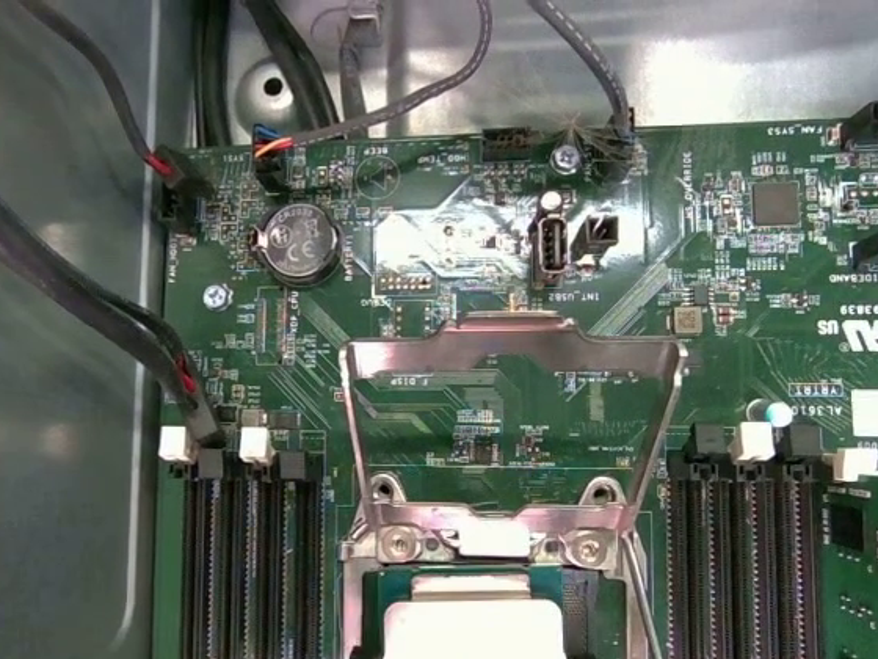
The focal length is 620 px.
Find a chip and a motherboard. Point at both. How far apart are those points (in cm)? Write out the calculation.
Chip: at (773, 200), depth ≈ 15.6 cm
Motherboard: at (731, 242), depth ≈ 15.7 cm
Difference in the image plane ≈ 1.5 cm
Depth difference = 15.7 - 15.6 = 0.1 cm
Straight-line distance = sqrt(difference in the image plane^2 + depth difference^2) = sqrt(1.5^2 + 0.1^2) = 1.5 cm
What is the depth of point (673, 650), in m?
0.156
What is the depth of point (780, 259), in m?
0.156
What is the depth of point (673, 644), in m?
0.156
